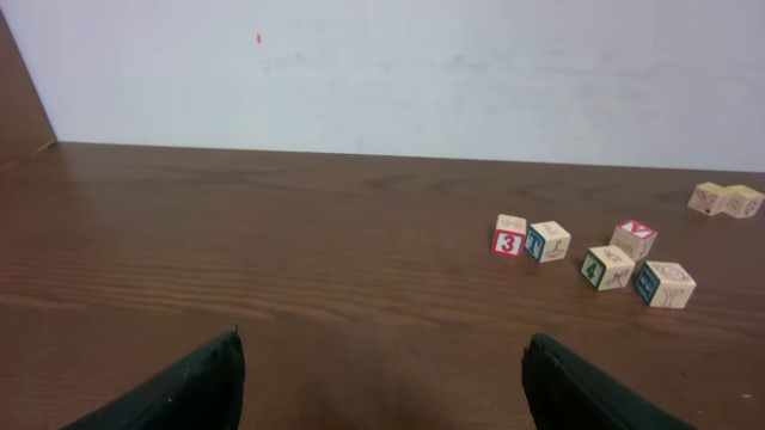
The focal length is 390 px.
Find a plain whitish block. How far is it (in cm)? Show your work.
Pixel: (665, 284)
Opposite edges: (663, 306), (667, 263)
Apparent span = sqrt((667 - 663)^2 + (306 - 263)^2) = 43 px
Physical span: about 3.7 cm
Distance = focal length * physical span / apparent span = 390 * 3.7 / 43 = 33.6 cm
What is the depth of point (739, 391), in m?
0.271
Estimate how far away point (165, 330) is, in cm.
30.0
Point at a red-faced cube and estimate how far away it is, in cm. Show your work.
Pixel: (510, 225)
Opposite edges: (506, 254), (513, 217)
Apparent span = sqrt((513 - 506)^2 + (254 - 217)^2) = 38 px
Physical span: about 3.9 cm
Distance = focal length * physical span / apparent span = 390 * 3.9 / 38 = 40.0 cm
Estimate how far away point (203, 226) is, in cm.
42.6
